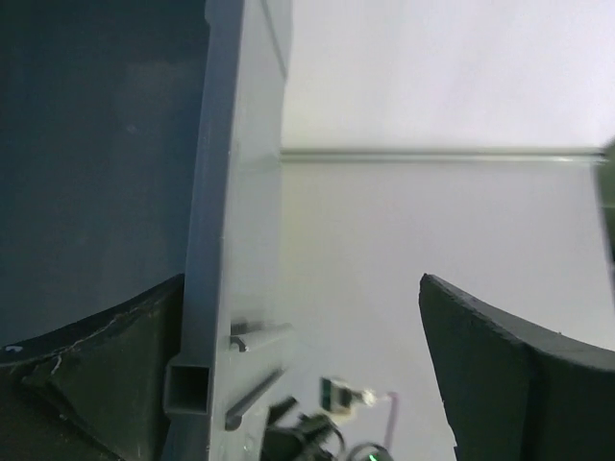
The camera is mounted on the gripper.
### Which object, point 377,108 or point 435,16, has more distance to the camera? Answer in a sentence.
The more distant is point 377,108.

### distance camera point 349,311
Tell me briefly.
Around 881 mm.

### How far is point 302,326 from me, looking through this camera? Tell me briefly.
Around 886 mm.

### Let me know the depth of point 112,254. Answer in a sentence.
The camera is 209 mm from point 112,254.

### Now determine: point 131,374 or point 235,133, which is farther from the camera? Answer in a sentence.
That would be point 235,133.

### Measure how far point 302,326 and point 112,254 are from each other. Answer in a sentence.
They're about 714 mm apart.

